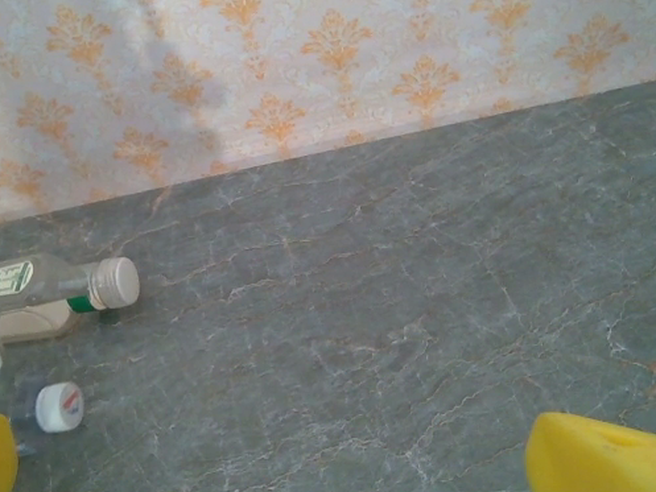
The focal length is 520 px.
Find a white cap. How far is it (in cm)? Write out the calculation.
Position in the image: (58, 409)
Opposite edges: (60, 383), (60, 431)
Span in pixels = 431 - 383 = 48 px
Physical span ≈ 3.2 cm
Distance from the camera = focal length * physical span / span in pixels = 520 * 3.2 / 48 = 34.7 cm
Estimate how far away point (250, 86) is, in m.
0.475
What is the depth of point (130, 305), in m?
0.441
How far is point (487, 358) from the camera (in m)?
0.330
